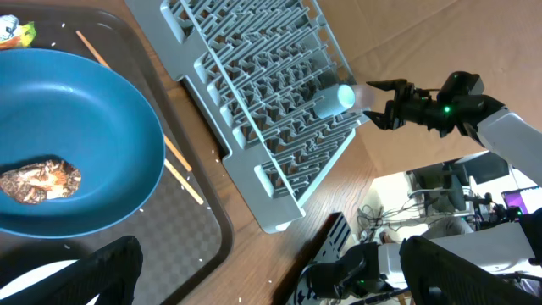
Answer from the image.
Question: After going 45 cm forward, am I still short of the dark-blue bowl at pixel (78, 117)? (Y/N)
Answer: N

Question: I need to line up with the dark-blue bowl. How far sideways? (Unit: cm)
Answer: 23.8 left

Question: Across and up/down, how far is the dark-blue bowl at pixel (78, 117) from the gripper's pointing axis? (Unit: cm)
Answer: 23.8 left, 3.6 down

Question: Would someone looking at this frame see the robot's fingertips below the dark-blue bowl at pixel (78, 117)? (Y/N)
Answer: Y

